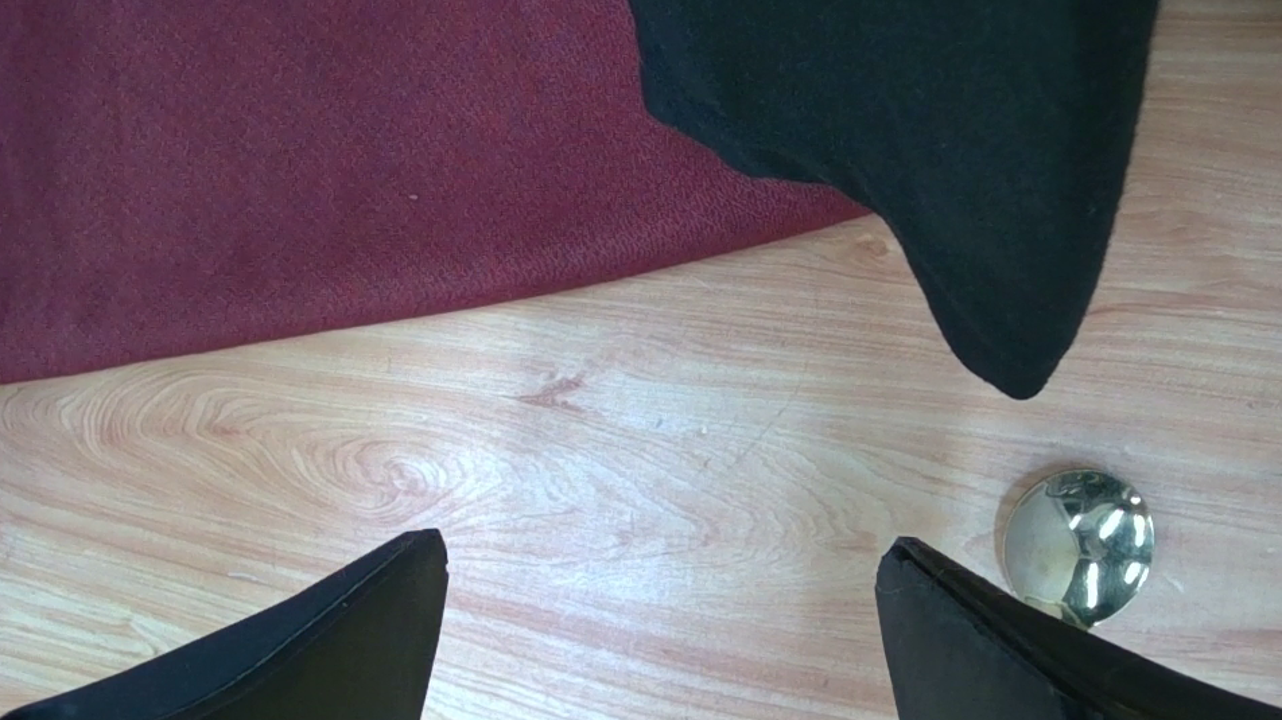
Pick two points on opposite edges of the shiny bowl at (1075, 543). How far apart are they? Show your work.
Physical size ≈ 4.0 cm
Opposite edges: (1009, 511), (1148, 576)
Apparent size = sqrt((1148 - 1009)^2 + (576 - 511)^2) = 153 px
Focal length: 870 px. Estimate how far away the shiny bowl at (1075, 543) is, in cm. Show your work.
Depth = focal length * physical size / apparent size = 870 * 4.0 / 153 = 22.7 cm
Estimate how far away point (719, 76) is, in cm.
13.2
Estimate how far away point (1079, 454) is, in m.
0.250
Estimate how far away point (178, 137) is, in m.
0.328
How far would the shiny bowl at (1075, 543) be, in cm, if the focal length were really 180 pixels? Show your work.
Depth = focal length * physical size / apparent size = 180 * 4.0 / 153 = 4.7 cm
